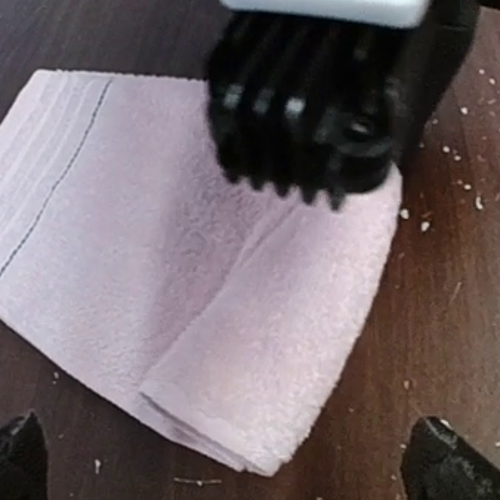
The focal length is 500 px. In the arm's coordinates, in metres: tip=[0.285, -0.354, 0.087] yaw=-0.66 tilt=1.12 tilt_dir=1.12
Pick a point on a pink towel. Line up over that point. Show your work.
Pink towel: at (99, 156)
Spot straight below the gripper: (277, 465)
Error right in the image ≈ -0.095 m
Error up in the image ≈ 0.157 m
Image right, in the arm's axes = (cos(yaw), sin(yaw)) = (cos(-0.66), sin(-0.66)) = (0.790, -0.613)
Image up, in the arm's axes = (-sin(yaw), cos(yaw)) = (0.613, 0.790)
Move = error right × image right + error up × image up = -0.095 × (0.790, -0.613) + 0.157 × (0.613, 0.790) = (0.021, 0.182) m
Target = tip + move = (0.285, -0.354) + (0.021, 0.182) = (0.306, -0.172) m
Distance to move = √(0.021² + 0.182²) = 0.183 m
Lined up already (within 0.02 m)? 0.183 ≥ 0.02, so no
